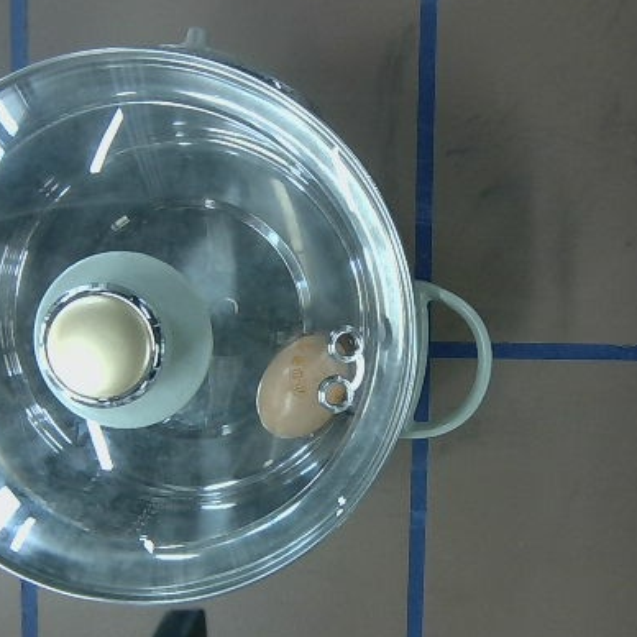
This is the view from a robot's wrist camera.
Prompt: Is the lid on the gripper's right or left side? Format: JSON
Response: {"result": "left"}

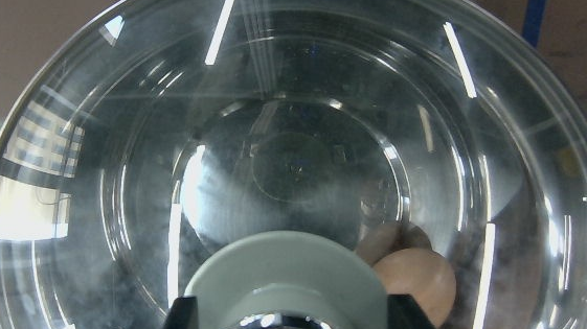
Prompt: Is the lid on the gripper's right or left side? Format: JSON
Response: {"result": "right"}

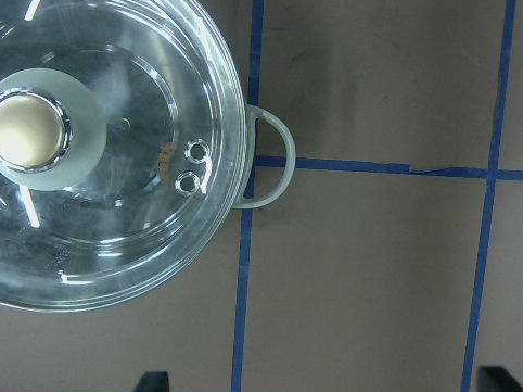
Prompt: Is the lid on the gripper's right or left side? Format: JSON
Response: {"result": "left"}

